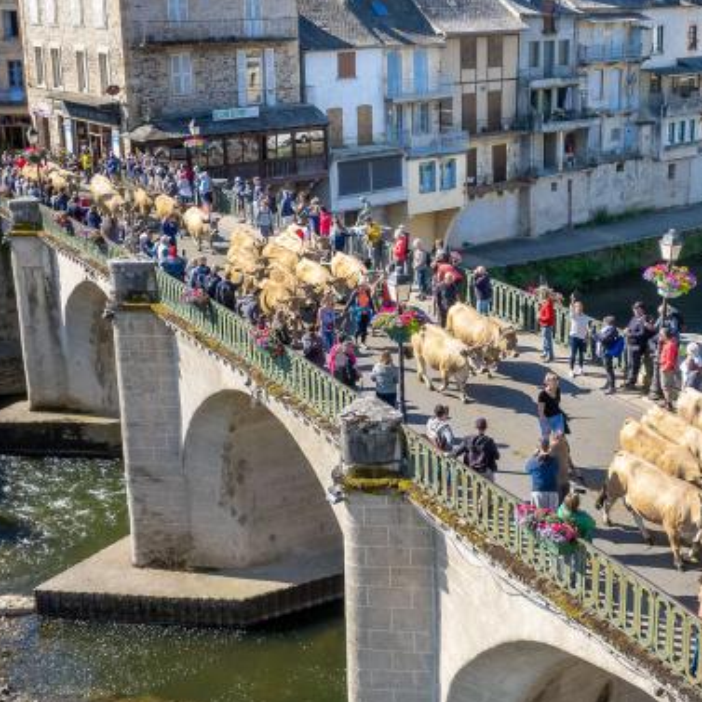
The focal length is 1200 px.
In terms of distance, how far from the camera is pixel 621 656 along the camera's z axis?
39.6 ft

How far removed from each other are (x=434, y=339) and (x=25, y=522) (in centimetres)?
1395

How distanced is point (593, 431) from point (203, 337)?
782cm

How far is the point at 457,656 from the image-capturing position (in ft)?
50.9

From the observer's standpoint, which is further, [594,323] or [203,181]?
[203,181]

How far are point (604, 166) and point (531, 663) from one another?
41.6m

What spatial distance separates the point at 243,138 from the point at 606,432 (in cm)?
2550

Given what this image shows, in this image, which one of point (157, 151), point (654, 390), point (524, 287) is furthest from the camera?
point (524, 287)

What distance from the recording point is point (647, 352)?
768 inches

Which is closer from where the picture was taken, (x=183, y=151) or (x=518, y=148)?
(x=183, y=151)

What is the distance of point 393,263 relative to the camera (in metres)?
26.8

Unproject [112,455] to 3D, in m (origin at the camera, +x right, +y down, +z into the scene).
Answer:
(-6.52, 2.86, 33.79)

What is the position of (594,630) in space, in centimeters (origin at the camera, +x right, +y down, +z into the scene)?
(253, 289, 1238)

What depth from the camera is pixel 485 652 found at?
14902mm

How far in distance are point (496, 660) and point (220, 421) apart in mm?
10650

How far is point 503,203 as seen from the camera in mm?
50650

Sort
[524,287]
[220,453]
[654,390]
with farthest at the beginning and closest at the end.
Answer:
1. [524,287]
2. [220,453]
3. [654,390]

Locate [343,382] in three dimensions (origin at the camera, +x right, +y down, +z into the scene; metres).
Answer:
(-0.11, 0.48, 18.52)

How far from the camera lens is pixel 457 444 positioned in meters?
16.1

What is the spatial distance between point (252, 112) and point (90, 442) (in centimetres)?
1348

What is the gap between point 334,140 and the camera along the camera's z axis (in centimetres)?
4435

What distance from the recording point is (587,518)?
1291cm

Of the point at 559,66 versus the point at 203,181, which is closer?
the point at 203,181
